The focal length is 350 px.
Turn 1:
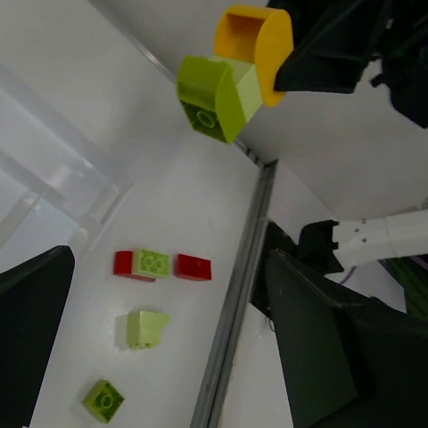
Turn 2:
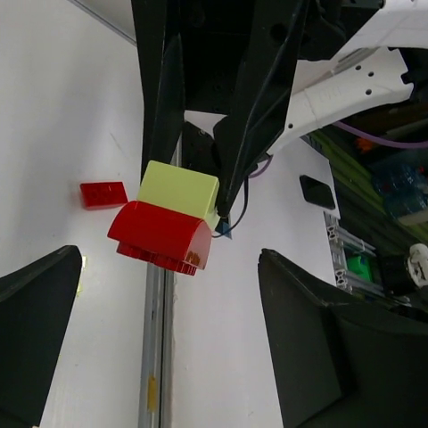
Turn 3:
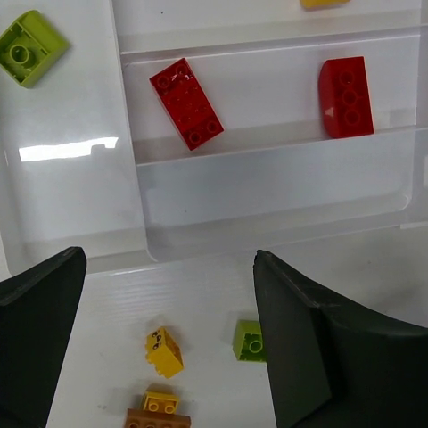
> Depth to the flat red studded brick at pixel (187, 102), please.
27.0 centimeters
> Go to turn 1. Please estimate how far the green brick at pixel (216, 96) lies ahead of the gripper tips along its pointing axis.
9.4 centimeters
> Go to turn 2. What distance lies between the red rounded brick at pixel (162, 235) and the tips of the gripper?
1.7 centimeters
